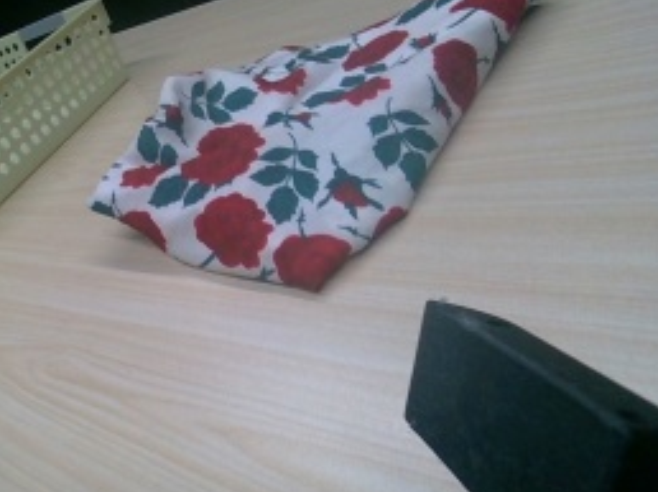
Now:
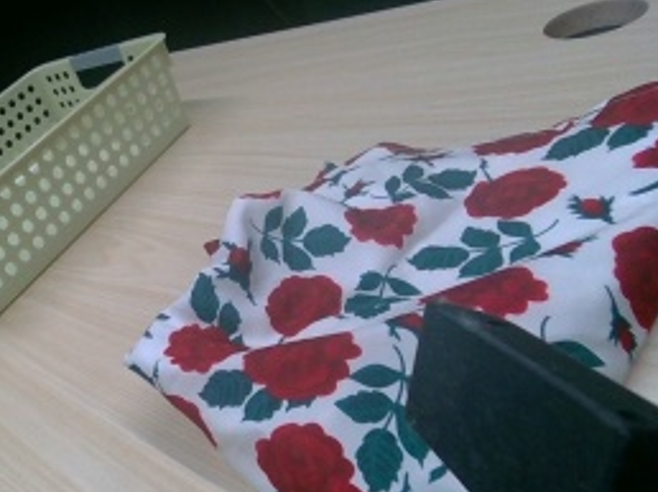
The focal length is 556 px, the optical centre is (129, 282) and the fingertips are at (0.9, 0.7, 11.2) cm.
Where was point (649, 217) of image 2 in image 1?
[457, 35]
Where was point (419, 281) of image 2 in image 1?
[310, 109]
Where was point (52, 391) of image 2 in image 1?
[27, 263]
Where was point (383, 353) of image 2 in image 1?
[281, 139]
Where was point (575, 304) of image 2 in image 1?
[408, 88]
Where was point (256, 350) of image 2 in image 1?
[189, 160]
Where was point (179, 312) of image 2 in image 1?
[129, 158]
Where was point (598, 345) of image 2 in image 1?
[425, 111]
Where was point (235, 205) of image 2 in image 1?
[168, 81]
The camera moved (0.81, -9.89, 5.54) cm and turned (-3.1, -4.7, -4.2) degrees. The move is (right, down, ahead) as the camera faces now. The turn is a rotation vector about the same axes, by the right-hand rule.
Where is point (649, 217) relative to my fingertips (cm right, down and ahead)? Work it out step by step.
Match in image 1: (457, 35)
Lens distortion: small
Without the rotation = (457, 35) rotated by (3.1, 4.7, 4.2) degrees = (552, 12)
Shift in y = 12 - 217 = -205 px
Pixels from centre = 12 - 282 = -270 px
Depth = (focal length × move down - pixels from centre × move ahead) / shift = (556 × (-9.89) - (-270) × 5.54) / (-205) = (-5498.84 - (-1495.8)) / (-205) = -4003.04 / (-205) = 19.5 cm
Right of the camera ≈ 18.4 cm
Down from the camera ≈ -2.3 cm
From the fingertips = (right, down, depth) - fingertips = (18.4, -2.3, 19.5) - (0.9, 0.7, 11.2) = (17.5, -3.0, 8.3) cm
Would closing now pinch that exact spot? no
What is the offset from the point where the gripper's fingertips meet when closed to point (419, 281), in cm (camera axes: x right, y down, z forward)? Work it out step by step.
Match in image 1: (310, 109)
Lens distortion: small
Without the rotation = (310, 109) rotated by (3.1, 4.7, 4.2) degrees = (380, 85)
Shift in y = 85 - 281 = -196 px
Pixels from centre = 85 - 282 = -197 px
Depth = (focal length × move down - pixels from centre × move ahead) / shift = (556 × (-9.89) - (-197) × 5.54) / (-196) = (-5498.84 - (-1091.38)) / (-196) = -4407.46 / (-196) = 22.5 cm
Right of the camera = (x - centre x) × depth / focal length = (419 - 129) × 22.5 / 556 = 11.7 cm
Down from the camera = (y - centre y) × depth / focal length = (281 - 282) × 22.5 / 556 = 0.0 cm
From the fingertips = (right, down, depth) - fingertips = (11.7, 0.0, 22.5) - (0.9, 0.7, 11.2) = (10.8, -0.7, 11.3) cm
Would closing now pinch that exact spot? no
